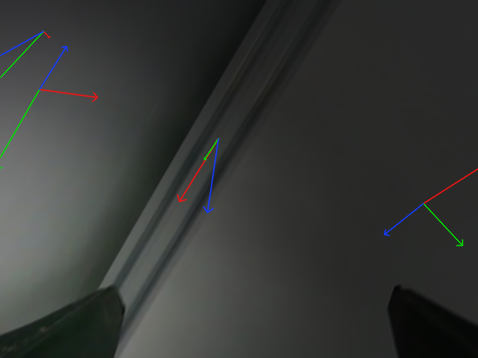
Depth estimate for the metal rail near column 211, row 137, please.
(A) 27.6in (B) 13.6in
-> (B)
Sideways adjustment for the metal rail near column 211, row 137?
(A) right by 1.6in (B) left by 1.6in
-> (B)
